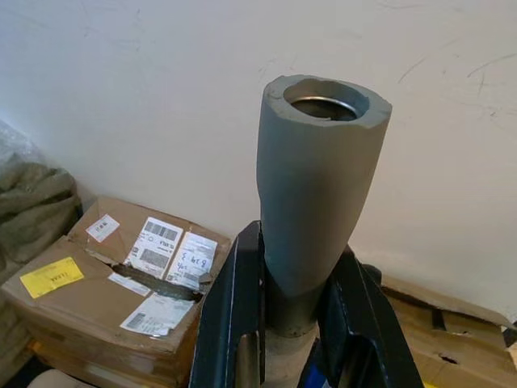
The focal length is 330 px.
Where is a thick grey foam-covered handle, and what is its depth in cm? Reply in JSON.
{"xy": [317, 162], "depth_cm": 5.6}
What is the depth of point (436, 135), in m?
0.523
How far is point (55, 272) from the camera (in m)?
0.671
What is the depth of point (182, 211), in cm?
79.6
